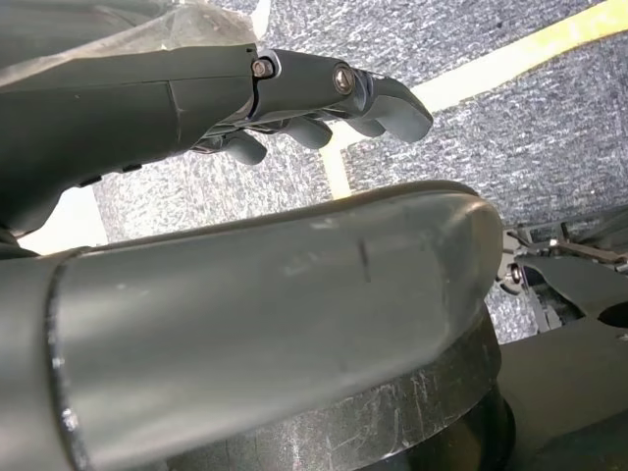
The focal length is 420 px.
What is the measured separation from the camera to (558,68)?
0.90m

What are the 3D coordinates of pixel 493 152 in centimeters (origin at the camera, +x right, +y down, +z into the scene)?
(42.3, -19.7, 101.0)

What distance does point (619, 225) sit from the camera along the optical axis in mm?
872

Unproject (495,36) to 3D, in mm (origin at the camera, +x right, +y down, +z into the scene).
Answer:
(411, -453, 966)

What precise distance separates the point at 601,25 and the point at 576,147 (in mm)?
240

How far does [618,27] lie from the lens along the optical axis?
832mm

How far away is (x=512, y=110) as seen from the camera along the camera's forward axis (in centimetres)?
96.8

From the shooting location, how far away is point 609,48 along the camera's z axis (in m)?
0.84

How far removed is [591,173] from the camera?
2.958ft

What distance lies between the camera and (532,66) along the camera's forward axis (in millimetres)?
928

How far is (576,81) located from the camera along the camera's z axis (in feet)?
2.90

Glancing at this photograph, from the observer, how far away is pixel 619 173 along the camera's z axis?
0.87 m

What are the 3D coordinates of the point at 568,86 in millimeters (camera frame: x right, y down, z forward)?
(533, -312, 895)
